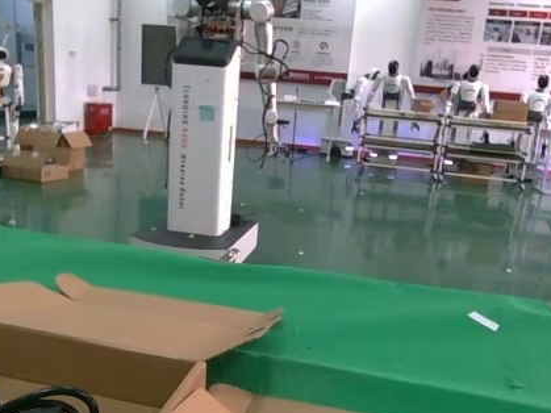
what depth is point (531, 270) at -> Approx. 3.21 meters.
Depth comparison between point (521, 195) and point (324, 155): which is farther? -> Point (324, 155).
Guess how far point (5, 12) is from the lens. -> Approx. 5.83 meters.
